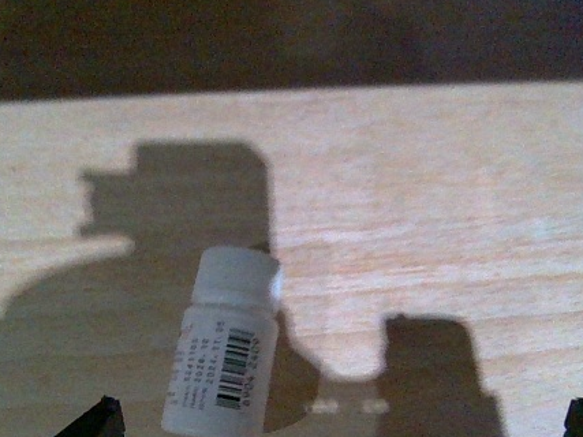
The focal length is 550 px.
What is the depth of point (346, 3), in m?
0.219
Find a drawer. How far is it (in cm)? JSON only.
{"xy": [515, 210], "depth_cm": 19.8}
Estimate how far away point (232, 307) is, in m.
0.157
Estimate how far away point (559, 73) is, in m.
0.213
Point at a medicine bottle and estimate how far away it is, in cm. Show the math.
Pixel: (221, 344)
Endpoints: (179, 335), (275, 351)
Size in the image = sqrt((275 - 179)^2 + (351 - 335)^2) = 97 px
Real size: about 2.8 cm
Depth = focal length * real size / size in the image = 550 * 2.8 / 97 = 15.9 cm
